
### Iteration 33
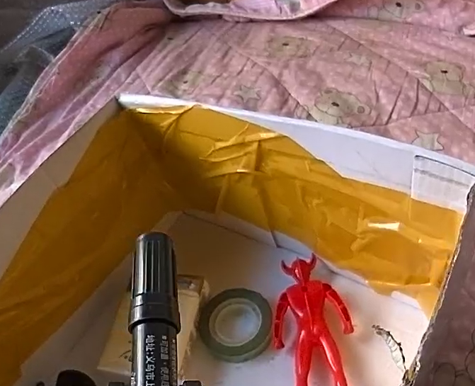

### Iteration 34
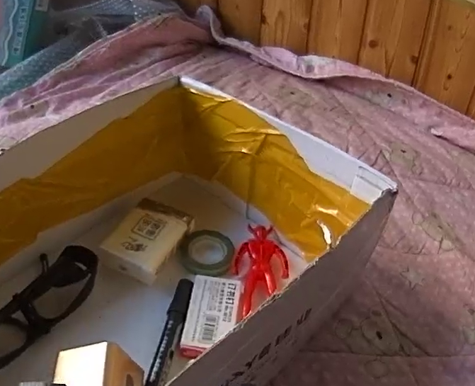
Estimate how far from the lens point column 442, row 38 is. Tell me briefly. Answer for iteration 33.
Maybe 43.7 centimeters.
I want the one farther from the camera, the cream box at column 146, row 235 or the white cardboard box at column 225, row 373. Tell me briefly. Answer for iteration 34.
The cream box.
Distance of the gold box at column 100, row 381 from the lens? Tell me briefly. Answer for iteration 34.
Approximately 22.7 centimeters.
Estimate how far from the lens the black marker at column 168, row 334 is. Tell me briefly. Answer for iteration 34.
31.5 centimeters.
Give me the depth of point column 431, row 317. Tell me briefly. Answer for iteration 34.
It's about 36.3 centimeters away.
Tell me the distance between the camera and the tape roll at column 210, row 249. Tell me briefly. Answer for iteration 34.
The depth is 38.9 centimeters.
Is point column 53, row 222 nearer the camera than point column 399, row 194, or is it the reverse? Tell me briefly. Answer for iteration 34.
Point column 53, row 222, I think.
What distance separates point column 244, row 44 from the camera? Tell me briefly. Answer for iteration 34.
Close to 72.0 centimeters.
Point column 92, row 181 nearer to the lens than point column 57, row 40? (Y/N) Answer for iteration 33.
Y.
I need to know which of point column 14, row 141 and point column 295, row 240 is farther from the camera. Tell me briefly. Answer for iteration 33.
Point column 14, row 141 is further away.
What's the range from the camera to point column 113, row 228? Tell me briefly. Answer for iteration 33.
Around 30.2 centimeters.
